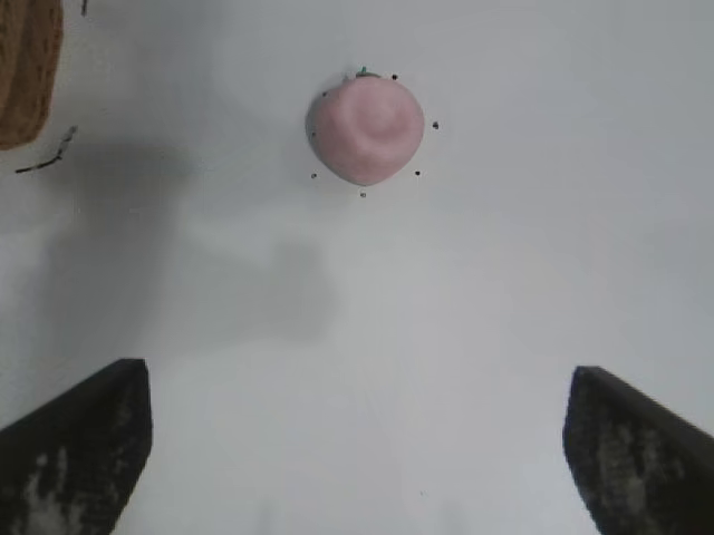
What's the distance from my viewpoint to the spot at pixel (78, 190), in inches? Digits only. 14
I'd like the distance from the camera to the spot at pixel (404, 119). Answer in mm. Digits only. 336
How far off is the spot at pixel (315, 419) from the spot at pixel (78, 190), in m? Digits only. 0.20
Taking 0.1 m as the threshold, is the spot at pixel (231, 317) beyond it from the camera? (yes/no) Yes
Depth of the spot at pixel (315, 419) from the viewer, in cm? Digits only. 32
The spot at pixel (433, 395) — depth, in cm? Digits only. 32
